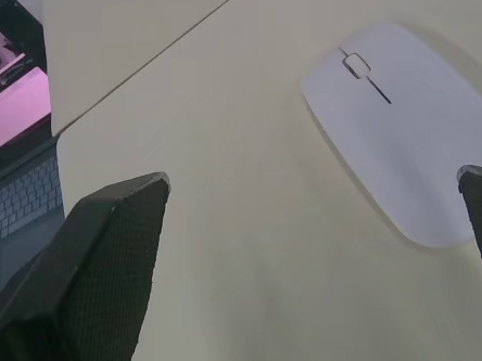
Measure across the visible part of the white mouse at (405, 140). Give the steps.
Real span ≈ 5.7 cm
Edges: (360, 180), (469, 85)
Span in pixels = √((469 - 360)² + (180 - 85)²) = 145 px
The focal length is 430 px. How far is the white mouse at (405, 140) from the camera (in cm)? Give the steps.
Distance = focal length × real span / span in pixels = 430 × 5.7 / 145 = 16.9 cm
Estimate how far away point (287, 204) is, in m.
0.19
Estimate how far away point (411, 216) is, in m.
0.16
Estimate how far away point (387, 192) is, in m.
0.17
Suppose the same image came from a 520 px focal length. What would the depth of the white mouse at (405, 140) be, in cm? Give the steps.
Distance = focal length × real span / span in pixels = 520 × 5.7 / 145 = 20.4 cm
